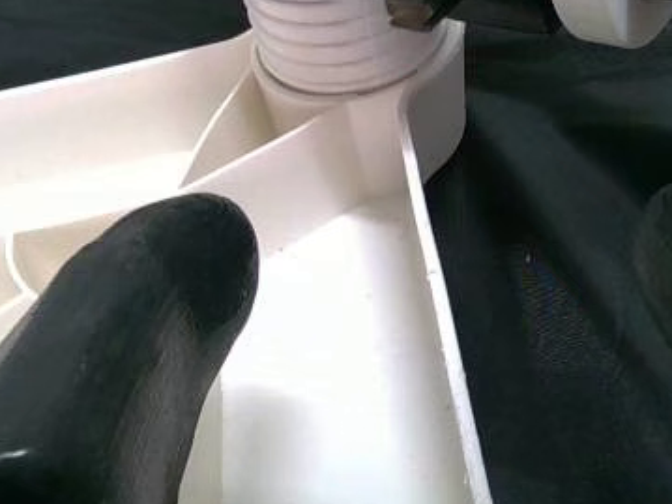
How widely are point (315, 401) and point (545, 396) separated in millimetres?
45

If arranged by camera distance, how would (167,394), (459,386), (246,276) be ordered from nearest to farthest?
(167,394), (246,276), (459,386)

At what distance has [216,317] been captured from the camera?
0.09 meters

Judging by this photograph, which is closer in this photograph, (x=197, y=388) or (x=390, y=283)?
(x=197, y=388)

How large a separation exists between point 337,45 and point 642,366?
0.09 metres

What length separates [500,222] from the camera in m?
0.18

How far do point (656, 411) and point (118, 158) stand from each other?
0.14m

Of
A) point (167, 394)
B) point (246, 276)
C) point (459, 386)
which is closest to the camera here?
point (167, 394)

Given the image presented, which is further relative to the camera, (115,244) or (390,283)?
(390,283)

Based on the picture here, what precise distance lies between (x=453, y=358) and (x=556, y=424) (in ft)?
0.10

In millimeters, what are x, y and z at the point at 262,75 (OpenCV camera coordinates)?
(-17, -41, 175)

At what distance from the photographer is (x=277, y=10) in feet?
0.50

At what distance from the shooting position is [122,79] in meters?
0.19

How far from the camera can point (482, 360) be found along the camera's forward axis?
0.16 m

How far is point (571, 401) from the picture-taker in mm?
147

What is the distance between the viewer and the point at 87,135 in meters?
0.19

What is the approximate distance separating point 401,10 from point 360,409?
74 mm

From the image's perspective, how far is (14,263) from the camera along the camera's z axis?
0.15 metres

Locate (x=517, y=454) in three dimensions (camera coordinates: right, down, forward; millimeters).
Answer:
(34, 37, 142)

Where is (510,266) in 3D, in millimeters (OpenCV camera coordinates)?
(39, 3, 170)

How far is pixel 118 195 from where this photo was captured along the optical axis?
19.4 cm

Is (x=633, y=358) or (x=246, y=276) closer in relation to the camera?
(x=246, y=276)

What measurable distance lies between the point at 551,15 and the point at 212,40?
0.14 m
